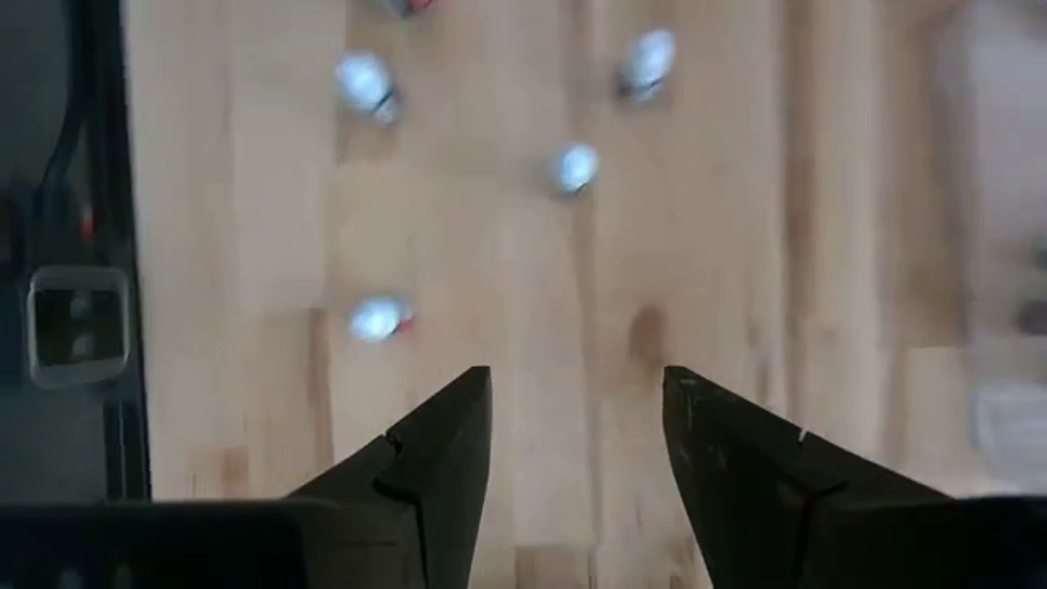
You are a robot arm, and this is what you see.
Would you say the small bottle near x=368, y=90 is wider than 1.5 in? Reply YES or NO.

NO

